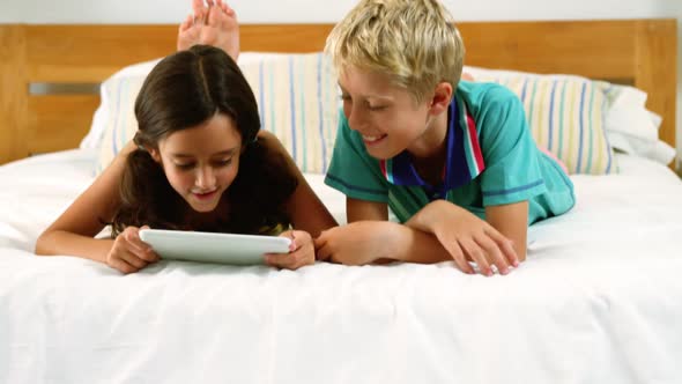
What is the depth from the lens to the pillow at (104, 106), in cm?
253.5
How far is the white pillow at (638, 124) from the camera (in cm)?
239.8
